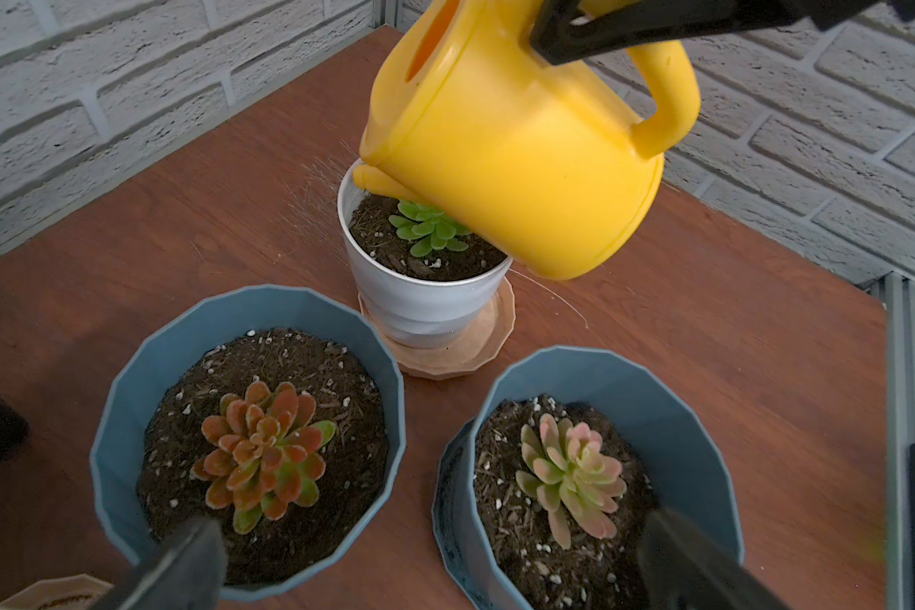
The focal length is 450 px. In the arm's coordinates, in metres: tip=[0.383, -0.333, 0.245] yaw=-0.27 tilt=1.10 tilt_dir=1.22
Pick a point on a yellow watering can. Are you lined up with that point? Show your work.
Yellow watering can: at (501, 137)
Where the gripper would land if lowered straight down: (376, 590)
Error right in the picture ~ 0.028 m
Error up in the picture ~ 0.138 m
Picture right, in the arm's axes = (cos(yaw), sin(yaw)) = (cos(-0.27), sin(-0.27)) = (0.964, -0.267)
Picture up, in the arm's axes = (-sin(yaw), cos(yaw)) = (0.267, 0.964)
Move = error right * picture right + error up * picture up = 0.028 * (0.964, -0.267) + 0.138 * (0.267, 0.964) = (0.064, 0.126) m
Target = tip + move = (0.383, -0.333) + (0.064, 0.126) = (0.447, -0.207) m
Distance to move = sqrt(0.064**2 + 0.126**2) = 0.141 m
Lined up (within 0.02 m)? 0.141 >= 0.02, so no
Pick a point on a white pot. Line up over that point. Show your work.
White pot: at (422, 311)
Where the gripper would land if lowered straight down: (376, 590)
Error right in the picture ~ 0.015 m
Error up in the picture ~ 0.147 m
Picture right, in the arm's axes = (cos(yaw), sin(yaw)) = (cos(-0.27), sin(-0.27)) = (0.964, -0.267)
Picture up, in the arm's axes = (-sin(yaw), cos(yaw)) = (0.267, 0.964)
Move = error right * picture right + error up * picture up = 0.015 * (0.964, -0.267) + 0.147 * (0.267, 0.964) = (0.054, 0.138) m
Target = tip + move = (0.383, -0.333) + (0.054, 0.138) = (0.437, -0.195) m
Distance to move = sqrt(0.054**2 + 0.138**2) = 0.148 m
Lined up to begin with (within 0.02 m)? 0.148 >= 0.02, so no
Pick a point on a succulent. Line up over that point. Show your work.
Succulent: at (262, 469)
Where the gripper would land if lowered straight down: (376, 590)
Error right in the picture ~ -0.065 m
Error up in the picture ~ 0.042 m
Picture right, in the arm's axes = (cos(yaw), sin(yaw)) = (cos(-0.27), sin(-0.27)) = (0.964, -0.267)
Picture up, in the arm's axes = (-sin(yaw), cos(yaw)) = (0.267, 0.964)
Move = error right * picture right + error up * picture up = -0.065 * (0.964, -0.267) + 0.042 * (0.267, 0.964) = (-0.051, 0.058) m
Target = tip + move = (0.383, -0.333) + (-0.051, 0.058) = (0.332, -0.275) m
Distance to move = sqrt((-0.051)**2 + 0.058**2) = 0.077 m
Lined up to begin with (within 0.02 m)? 0.077 >= 0.02, so no
